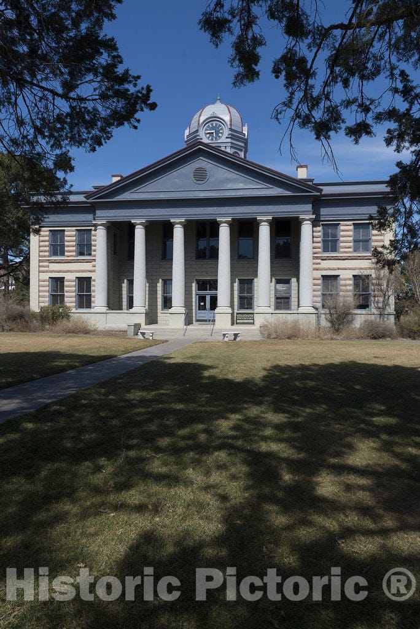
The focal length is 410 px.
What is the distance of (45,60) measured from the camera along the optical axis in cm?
767

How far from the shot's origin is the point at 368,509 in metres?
3.52

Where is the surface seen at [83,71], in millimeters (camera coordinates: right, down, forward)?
(-2391, -4578, 7699)

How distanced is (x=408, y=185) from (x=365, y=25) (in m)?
2.93

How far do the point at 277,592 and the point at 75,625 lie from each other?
1.20 m

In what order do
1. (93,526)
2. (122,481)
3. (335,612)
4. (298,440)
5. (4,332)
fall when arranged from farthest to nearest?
(4,332) → (298,440) → (122,481) → (93,526) → (335,612)

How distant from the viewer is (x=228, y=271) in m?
29.5

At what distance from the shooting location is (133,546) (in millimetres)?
2936

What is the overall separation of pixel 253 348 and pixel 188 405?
32.8 ft

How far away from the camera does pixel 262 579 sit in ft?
8.65

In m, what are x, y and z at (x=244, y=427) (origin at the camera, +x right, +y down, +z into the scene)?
(0.49, 1.59, 5.77)

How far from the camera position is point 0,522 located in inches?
126

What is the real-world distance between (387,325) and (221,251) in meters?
12.2

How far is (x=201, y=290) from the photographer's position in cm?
3291

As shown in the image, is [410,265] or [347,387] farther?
[410,265]

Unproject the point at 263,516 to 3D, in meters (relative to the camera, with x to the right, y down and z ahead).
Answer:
(0.44, 1.66, 3.35)

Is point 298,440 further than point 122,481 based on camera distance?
Yes

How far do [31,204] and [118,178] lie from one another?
2732 cm

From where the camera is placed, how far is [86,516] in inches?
131

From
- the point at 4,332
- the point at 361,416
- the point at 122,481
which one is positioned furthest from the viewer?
the point at 4,332

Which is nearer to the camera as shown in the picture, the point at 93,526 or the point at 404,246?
the point at 93,526

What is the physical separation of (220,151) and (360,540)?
29762mm

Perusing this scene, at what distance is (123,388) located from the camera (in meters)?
8.27
